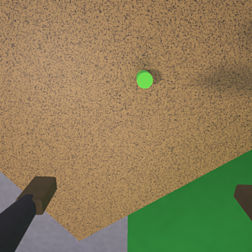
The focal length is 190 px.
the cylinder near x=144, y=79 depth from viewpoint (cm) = 32
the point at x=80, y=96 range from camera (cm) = 38
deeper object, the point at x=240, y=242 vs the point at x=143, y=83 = point at x=240, y=242
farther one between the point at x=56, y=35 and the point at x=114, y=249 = point at x=114, y=249
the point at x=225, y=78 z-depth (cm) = 36
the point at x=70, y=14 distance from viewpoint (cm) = 32
